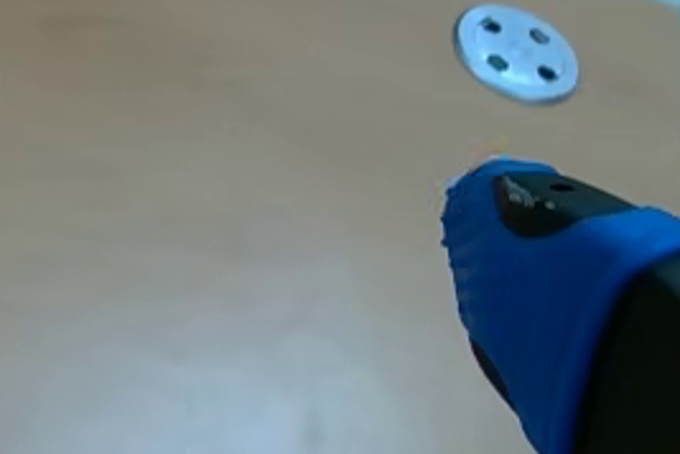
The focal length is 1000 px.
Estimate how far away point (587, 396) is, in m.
0.100
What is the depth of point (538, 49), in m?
0.561
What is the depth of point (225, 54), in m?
0.506
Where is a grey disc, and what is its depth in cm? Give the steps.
Pixel: (515, 49)
Edges: (457, 23), (576, 82)
Span in the image = sqrt((576 - 457)**2 + (82 - 23)**2) = 133 px
Real span ~ 7.2 cm
Depth = focal length * real span / span in the image = 1000 * 7.2 / 133 = 54.1 cm
